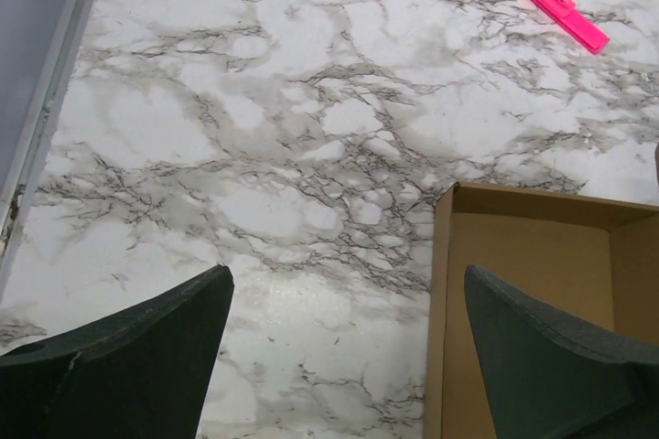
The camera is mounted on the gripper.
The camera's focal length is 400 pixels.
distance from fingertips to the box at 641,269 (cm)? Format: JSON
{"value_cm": 32.0}
